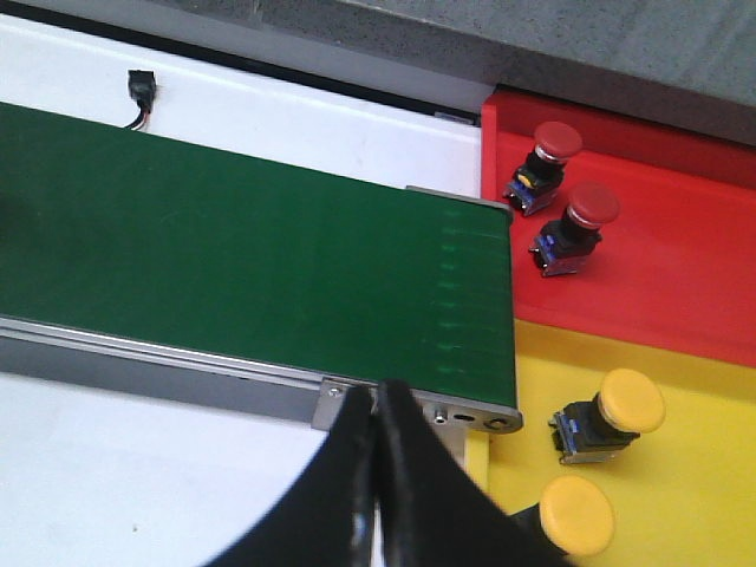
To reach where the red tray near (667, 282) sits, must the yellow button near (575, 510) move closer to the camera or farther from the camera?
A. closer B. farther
B. farther

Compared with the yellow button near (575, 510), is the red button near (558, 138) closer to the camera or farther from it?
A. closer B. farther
B. farther

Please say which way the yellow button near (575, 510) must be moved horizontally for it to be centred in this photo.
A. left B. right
A. left

